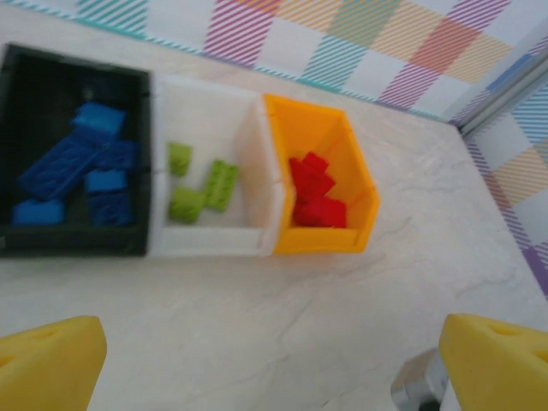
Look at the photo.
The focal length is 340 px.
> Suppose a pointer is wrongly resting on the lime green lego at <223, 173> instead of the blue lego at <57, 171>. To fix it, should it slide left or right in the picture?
left
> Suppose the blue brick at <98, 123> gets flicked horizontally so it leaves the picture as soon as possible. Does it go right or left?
left
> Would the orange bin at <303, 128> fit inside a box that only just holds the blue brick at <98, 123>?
no
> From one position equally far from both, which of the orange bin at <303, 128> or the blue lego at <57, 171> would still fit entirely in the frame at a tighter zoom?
the blue lego
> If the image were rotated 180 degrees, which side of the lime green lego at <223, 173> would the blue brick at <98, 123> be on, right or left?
right
